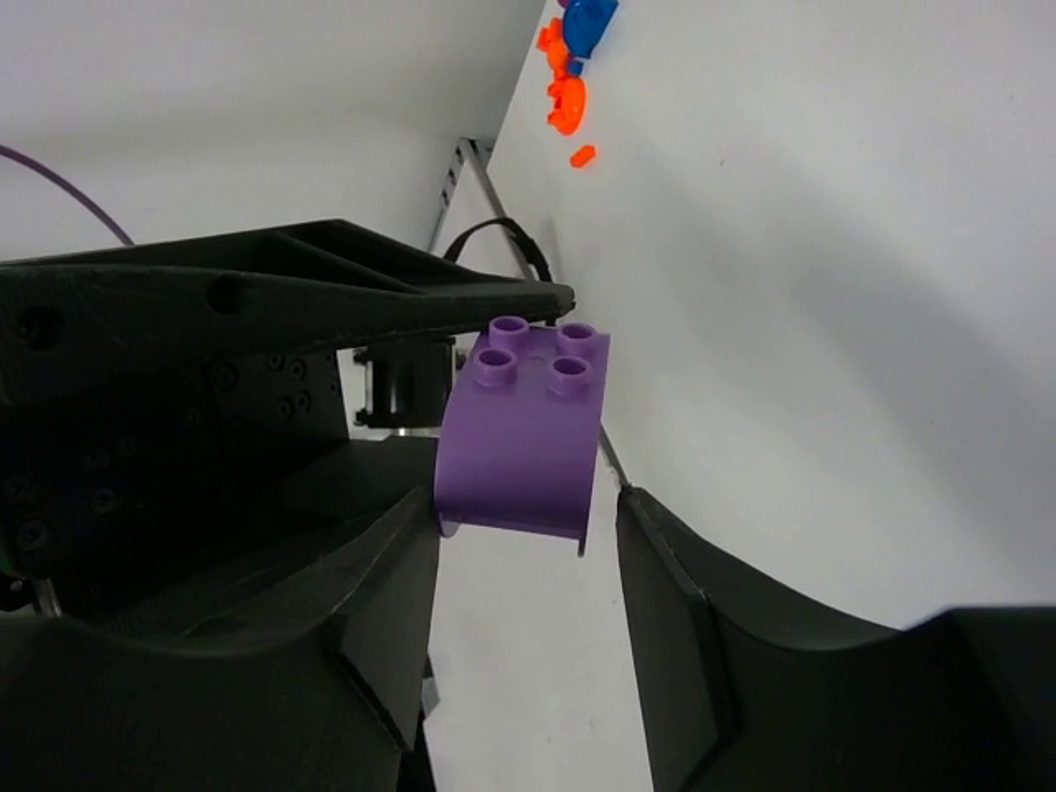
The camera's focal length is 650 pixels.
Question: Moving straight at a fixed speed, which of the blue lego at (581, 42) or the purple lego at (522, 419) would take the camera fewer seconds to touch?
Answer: the purple lego

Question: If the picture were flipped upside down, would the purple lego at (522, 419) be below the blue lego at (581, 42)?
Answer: no

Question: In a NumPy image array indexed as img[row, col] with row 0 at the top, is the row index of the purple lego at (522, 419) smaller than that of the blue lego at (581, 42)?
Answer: no

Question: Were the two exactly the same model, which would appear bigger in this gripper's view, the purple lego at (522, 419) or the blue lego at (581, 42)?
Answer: the purple lego

